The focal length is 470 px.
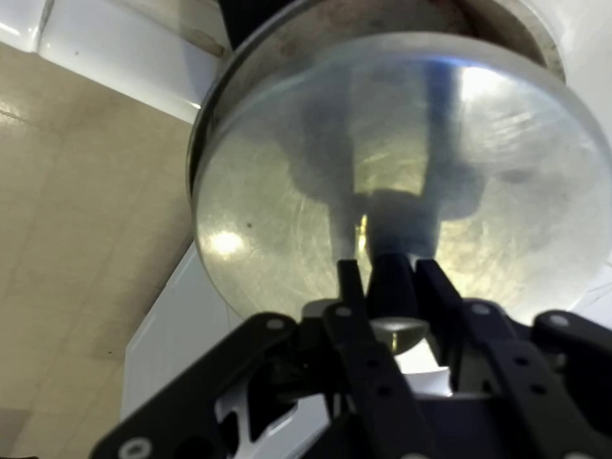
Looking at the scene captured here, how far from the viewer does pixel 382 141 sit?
0.142 m

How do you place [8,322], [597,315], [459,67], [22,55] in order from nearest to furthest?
[459,67] < [597,315] < [22,55] < [8,322]

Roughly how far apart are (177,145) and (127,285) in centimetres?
55.0

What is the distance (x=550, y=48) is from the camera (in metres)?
0.173

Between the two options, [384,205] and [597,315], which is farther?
[597,315]

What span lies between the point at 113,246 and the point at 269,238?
1.349 metres

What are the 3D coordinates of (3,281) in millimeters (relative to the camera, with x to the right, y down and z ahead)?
(-904, 155, 1400)

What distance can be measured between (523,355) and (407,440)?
0.040 metres

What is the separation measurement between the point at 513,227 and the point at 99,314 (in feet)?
5.344

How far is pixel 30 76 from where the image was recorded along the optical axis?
104.4 centimetres

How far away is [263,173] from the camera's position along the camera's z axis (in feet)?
0.502

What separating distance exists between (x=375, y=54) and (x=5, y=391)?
2070 millimetres

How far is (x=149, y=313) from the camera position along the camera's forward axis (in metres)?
1.554

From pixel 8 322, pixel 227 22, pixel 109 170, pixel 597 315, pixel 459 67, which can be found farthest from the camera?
pixel 8 322

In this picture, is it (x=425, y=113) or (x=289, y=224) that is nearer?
(x=425, y=113)

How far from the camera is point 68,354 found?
1.673 meters

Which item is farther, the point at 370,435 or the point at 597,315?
the point at 597,315

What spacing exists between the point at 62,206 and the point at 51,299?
1.257 ft

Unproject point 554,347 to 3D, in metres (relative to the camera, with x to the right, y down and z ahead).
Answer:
(0.062, 0.029, 0.116)

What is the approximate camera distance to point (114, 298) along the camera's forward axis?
60.52 inches

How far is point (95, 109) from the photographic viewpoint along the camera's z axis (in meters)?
1.117

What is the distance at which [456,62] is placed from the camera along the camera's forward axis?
12.6cm

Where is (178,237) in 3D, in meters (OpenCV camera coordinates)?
(-0.386, 0.024, 1.421)
